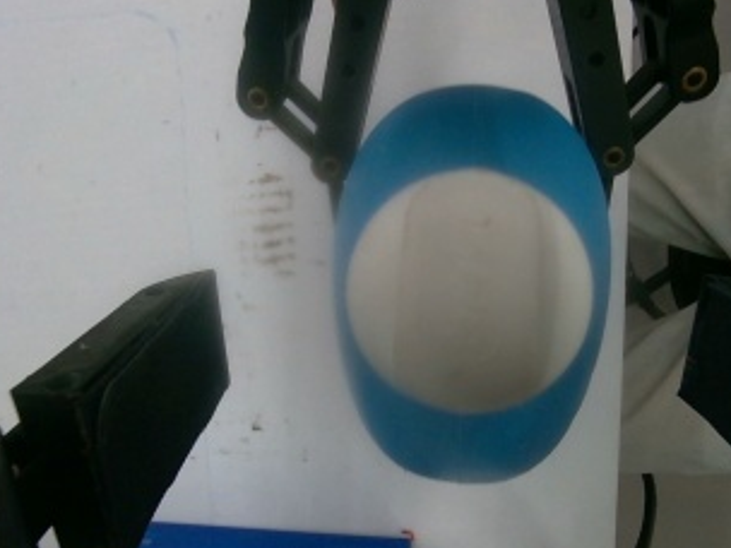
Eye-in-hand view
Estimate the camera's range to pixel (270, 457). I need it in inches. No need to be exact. I'd estimate 15 in.
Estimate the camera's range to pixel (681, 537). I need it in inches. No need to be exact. I'd estimate 40 in.
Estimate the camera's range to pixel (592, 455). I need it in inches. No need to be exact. I'd estimate 14 in.
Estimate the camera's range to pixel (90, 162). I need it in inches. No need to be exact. I'd estimate 15 in.
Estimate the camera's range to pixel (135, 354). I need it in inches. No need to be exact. I'd estimate 3 in.
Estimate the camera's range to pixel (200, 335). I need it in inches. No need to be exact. I'd estimate 4 in.
